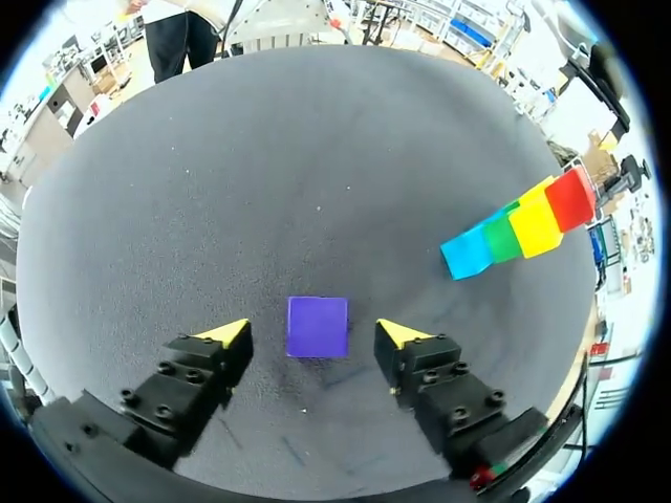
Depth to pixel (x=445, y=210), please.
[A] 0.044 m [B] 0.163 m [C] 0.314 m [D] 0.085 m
B
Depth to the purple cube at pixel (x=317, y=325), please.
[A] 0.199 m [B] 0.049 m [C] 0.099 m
C
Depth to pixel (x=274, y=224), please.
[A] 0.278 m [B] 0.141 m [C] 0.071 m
B
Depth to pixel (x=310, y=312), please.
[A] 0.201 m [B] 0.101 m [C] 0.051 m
B
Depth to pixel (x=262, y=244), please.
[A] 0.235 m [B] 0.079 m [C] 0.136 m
C
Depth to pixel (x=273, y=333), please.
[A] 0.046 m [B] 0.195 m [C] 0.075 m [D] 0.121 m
D
